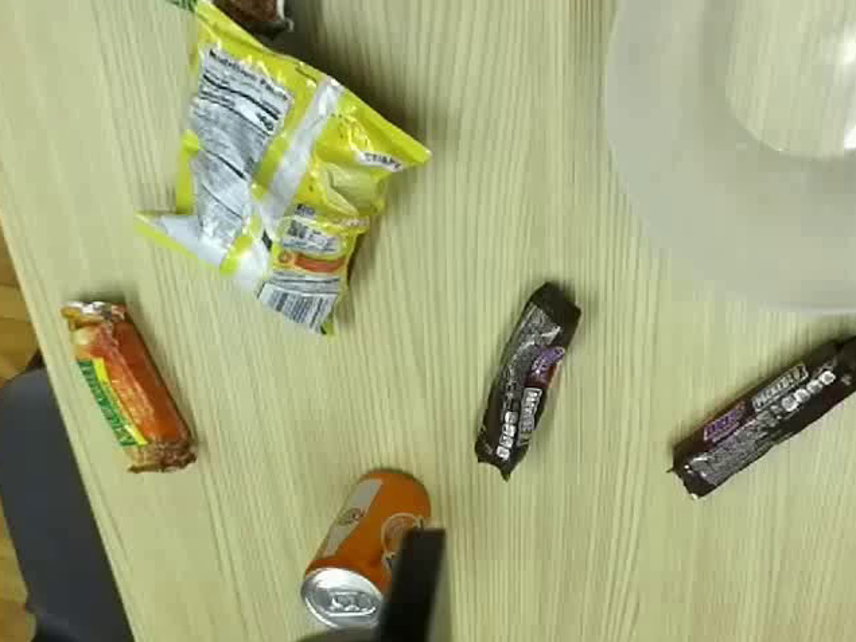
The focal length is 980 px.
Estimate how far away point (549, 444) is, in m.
0.63
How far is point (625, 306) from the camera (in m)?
0.57
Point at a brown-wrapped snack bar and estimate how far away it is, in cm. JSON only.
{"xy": [781, 407], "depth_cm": 55.7}
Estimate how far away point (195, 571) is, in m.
0.75
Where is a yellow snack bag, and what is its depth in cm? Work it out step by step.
Position in the image: (296, 155)
Edge pixels: (204, 261), (320, 71)
Span in the image = √((320 - 204)² + (261 - 71)²) = 223 px
Actual span ≈ 12.4 cm
Depth = focal length × actual span / span in the image = 980 × 12.4 / 223 = 54.5 cm
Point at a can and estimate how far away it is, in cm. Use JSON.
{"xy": [386, 508], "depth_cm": 62.7}
